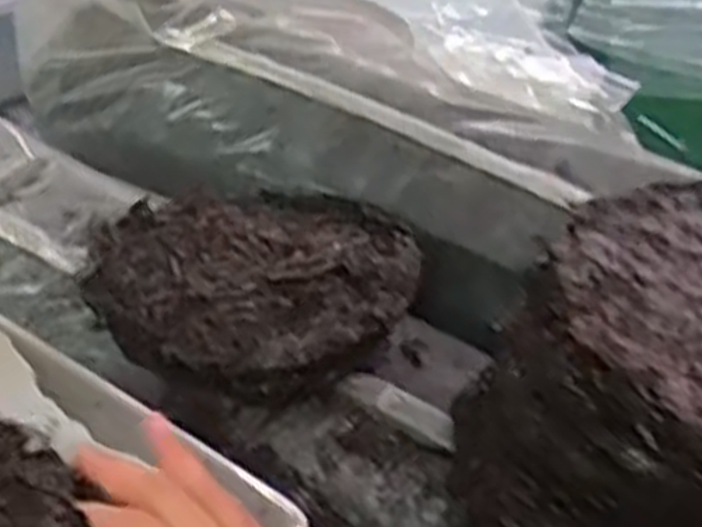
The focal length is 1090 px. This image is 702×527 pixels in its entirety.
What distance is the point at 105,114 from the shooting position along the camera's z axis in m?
0.892

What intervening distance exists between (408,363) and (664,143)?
1382mm

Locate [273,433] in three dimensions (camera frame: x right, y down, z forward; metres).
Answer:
(-0.046, 0.102, 0.651)

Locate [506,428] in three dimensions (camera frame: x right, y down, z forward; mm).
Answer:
(78, 83, 558)

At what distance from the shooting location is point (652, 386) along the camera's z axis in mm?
481

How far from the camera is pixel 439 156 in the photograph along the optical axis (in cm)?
75.7

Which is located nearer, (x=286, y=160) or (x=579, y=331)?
(x=579, y=331)

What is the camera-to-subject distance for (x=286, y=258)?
0.683 metres

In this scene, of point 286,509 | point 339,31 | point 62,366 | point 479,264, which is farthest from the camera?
point 339,31

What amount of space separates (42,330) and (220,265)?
13.8 centimetres

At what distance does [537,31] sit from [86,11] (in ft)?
4.606

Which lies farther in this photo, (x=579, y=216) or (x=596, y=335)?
(x=579, y=216)

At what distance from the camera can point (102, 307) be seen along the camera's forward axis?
0.658m

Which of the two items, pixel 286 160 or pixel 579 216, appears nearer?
pixel 579 216

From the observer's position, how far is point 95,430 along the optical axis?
516 mm

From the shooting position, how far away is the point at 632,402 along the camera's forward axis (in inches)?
18.83

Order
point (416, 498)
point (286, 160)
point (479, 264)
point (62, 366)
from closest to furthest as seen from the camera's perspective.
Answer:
point (62, 366)
point (416, 498)
point (479, 264)
point (286, 160)

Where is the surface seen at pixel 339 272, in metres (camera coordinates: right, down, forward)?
(-0.007, 0.006, 0.675)

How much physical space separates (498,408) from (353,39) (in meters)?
0.904

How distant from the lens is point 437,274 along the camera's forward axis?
2.412ft

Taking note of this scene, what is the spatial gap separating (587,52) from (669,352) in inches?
67.68

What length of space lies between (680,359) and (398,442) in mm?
188

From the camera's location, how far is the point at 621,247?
1.835 feet
